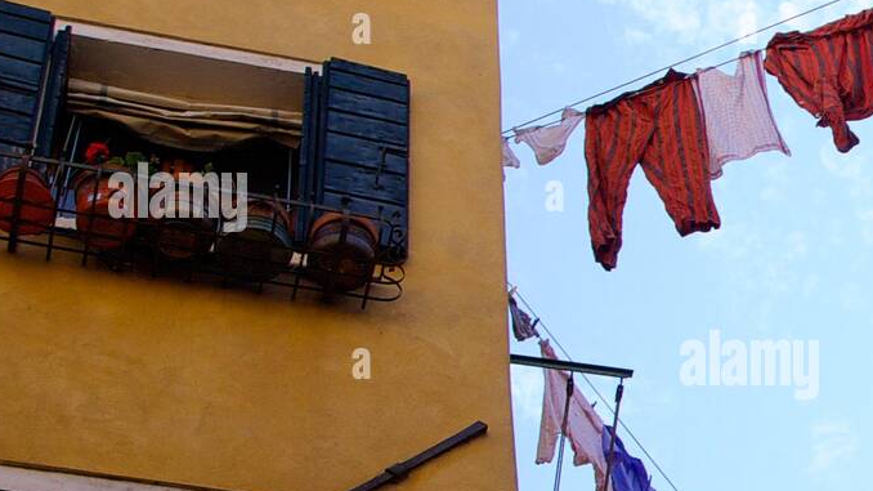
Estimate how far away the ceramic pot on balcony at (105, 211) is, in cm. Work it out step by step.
Opposite edges: (104, 168), (104, 255)
True size ≈ 38.8 cm
Size in the image = 255 - 168 = 87 px
Focal length ≈ 2130 px
Depth = focal length · true size / size in the image = 2130 · 38.8 / 87 = 949.9 cm
